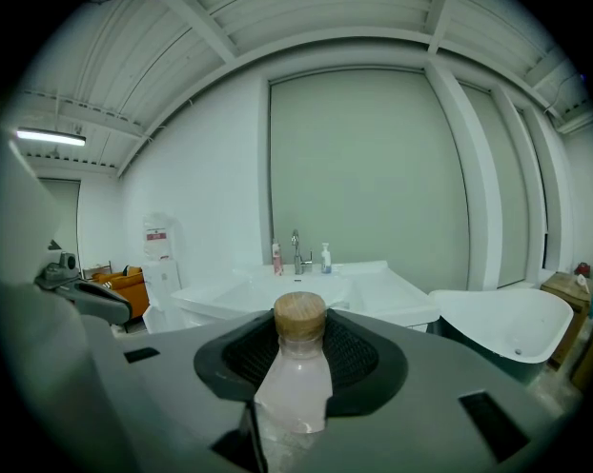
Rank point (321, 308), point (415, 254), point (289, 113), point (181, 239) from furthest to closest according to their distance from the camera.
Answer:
point (181, 239) → point (289, 113) → point (415, 254) → point (321, 308)

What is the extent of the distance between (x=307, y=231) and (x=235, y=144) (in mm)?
865

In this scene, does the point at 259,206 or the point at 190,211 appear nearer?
the point at 259,206

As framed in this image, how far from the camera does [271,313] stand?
0.102 m

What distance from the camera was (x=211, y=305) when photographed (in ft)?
1.454

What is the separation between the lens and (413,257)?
0.814 meters

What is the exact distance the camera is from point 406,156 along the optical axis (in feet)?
2.591

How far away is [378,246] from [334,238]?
0.987ft

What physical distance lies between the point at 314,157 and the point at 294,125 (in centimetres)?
35.7

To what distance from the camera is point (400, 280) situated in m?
0.540

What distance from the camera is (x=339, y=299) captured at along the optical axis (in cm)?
68.3

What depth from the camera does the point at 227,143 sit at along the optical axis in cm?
96.0

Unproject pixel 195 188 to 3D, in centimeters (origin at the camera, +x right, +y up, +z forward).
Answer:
(-86.3, 40.8, 106.2)

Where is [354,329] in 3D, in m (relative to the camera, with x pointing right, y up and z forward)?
(0.034, -0.055, 0.073)

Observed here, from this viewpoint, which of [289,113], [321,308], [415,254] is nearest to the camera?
[321,308]

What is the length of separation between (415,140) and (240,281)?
1539 millimetres

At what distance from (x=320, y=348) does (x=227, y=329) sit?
75mm

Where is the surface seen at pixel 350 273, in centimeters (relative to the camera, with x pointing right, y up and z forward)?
(29.9, -20.7, 75.8)

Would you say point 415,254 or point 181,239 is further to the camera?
point 181,239

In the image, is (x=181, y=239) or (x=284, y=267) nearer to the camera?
(x=284, y=267)

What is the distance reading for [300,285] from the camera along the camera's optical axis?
0.749 metres

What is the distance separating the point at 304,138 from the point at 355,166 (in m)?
0.440

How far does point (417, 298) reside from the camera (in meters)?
0.372
